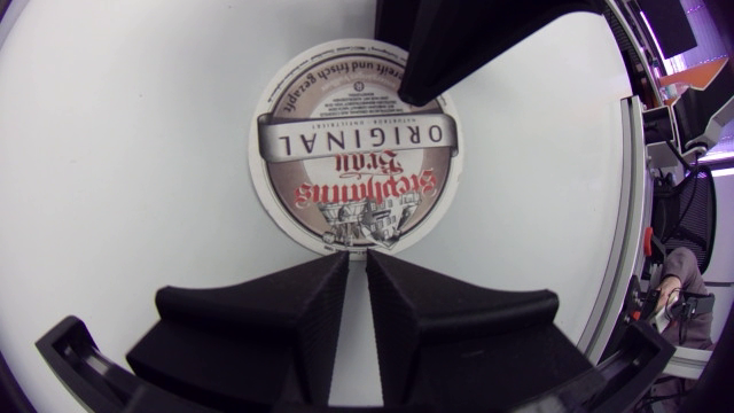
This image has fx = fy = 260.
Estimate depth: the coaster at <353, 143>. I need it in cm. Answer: 11.2
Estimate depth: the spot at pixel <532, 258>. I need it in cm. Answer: 14.5
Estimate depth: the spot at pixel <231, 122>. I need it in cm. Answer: 10.7
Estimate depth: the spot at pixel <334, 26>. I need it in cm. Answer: 12.1
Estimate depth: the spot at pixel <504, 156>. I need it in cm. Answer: 14.2
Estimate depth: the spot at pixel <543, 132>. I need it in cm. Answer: 15.5
